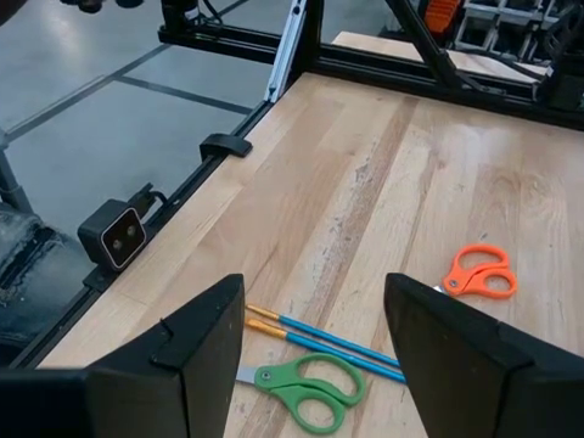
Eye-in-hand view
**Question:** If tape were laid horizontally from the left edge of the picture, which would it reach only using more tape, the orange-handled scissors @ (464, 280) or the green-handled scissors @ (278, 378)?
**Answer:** the orange-handled scissors

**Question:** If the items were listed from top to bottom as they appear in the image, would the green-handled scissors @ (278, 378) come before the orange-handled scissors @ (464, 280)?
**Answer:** no

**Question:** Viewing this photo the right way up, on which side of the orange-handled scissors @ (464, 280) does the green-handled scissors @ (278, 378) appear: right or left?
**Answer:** left

